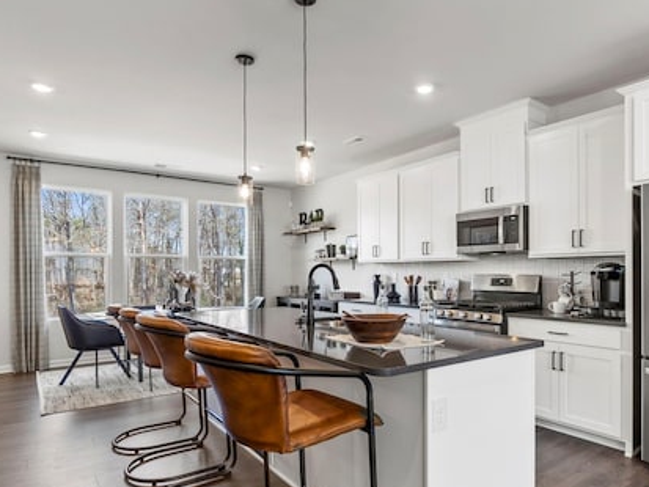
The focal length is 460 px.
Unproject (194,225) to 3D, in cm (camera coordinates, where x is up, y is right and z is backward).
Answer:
(25, -192, -722)

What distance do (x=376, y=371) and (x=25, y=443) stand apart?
319 centimetres

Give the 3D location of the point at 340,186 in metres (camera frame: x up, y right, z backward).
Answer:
(0.85, 0.26, -7.04)

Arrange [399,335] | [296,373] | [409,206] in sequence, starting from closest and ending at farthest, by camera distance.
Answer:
[296,373], [399,335], [409,206]

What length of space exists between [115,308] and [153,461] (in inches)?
59.7

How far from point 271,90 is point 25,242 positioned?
404 cm

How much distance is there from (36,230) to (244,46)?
437 centimetres

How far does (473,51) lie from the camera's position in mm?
3065

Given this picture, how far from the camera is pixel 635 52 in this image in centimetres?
301

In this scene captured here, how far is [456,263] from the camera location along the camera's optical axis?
4.99m

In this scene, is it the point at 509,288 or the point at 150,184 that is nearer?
the point at 509,288

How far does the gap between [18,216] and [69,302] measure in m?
1.23

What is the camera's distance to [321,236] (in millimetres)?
7388

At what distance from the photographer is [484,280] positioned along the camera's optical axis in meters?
4.50

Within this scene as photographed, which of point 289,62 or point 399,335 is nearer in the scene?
point 399,335

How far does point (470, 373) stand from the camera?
1789mm

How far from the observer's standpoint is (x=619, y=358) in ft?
9.44

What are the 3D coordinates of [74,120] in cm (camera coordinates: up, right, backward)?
(115, -232, -469)

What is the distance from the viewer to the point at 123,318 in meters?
3.45

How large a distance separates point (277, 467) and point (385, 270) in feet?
12.0

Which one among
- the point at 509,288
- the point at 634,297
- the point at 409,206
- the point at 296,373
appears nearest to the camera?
the point at 296,373

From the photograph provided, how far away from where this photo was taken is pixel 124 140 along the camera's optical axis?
538 centimetres

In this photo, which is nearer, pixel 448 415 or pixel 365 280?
pixel 448 415
